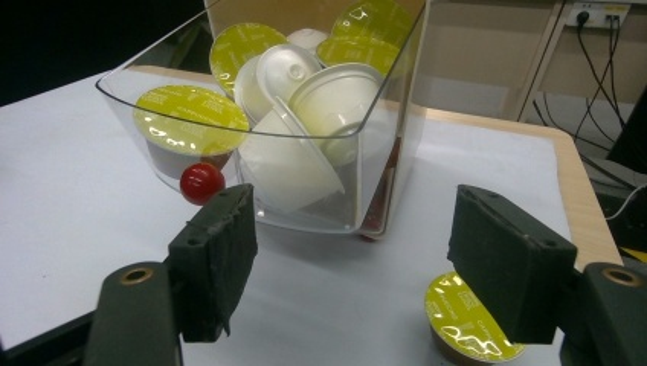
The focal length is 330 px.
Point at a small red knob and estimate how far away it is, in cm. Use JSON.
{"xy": [202, 183], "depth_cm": 12.8}
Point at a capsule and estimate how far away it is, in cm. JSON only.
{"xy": [467, 321], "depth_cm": 17.1}
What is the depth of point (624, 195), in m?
1.305
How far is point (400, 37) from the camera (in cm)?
20.4
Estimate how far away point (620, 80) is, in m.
1.253
